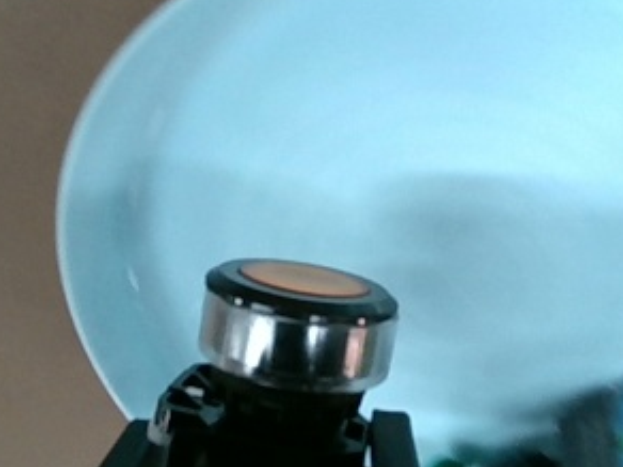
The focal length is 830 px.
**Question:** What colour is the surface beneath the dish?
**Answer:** The surface is brown.

**Question:** At what distance from the camera does the spot at pixel (464, 342) appear? No need to be exact.
**Answer:** ~211mm

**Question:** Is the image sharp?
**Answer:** No, the image is somewhat soft and blurry.

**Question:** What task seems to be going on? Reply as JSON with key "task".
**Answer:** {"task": "holding a round object over a plate, perhaps to place it there or after picking it up"}

**Question:** Kindly provide the distance between the blue plate at (483, 118) and the spot at (289, 363). No need to be exact.
**Answer:** ~70mm

